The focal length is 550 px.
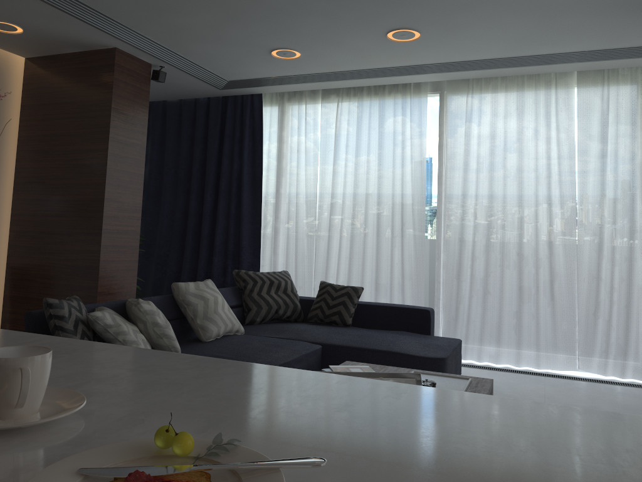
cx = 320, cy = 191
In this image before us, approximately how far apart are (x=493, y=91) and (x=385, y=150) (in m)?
1.13

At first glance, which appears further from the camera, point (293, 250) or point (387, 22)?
point (293, 250)

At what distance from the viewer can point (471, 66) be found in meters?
4.74

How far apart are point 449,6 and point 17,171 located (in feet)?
12.7

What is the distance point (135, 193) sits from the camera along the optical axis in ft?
15.8

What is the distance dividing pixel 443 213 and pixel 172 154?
3086 mm

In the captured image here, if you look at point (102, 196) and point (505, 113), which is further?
point (505, 113)

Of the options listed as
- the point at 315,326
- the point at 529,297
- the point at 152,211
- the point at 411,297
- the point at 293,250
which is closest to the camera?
the point at 315,326

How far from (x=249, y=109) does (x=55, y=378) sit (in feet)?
17.0

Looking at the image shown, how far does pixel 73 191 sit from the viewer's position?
4.63m

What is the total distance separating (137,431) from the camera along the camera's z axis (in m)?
0.70

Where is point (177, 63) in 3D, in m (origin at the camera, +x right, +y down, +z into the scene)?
(-1.28, -1.14, 4.96)

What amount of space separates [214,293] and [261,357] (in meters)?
0.78

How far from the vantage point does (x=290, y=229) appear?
5.72m

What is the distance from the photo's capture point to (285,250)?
5737 mm

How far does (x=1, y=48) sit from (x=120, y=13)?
1588mm

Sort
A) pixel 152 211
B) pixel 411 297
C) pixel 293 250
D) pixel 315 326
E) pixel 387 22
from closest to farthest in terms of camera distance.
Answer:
1. pixel 387 22
2. pixel 315 326
3. pixel 411 297
4. pixel 293 250
5. pixel 152 211

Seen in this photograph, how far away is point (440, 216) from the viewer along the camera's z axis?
5.24 meters

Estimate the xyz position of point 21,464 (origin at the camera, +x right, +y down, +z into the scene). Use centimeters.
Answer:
(-32, 29, 59)

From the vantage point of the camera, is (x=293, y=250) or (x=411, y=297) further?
(x=293, y=250)

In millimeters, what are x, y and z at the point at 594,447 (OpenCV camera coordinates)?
(352, 328, 712)

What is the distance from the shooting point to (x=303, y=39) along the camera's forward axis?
14.0 ft

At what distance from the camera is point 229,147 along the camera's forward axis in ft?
19.7
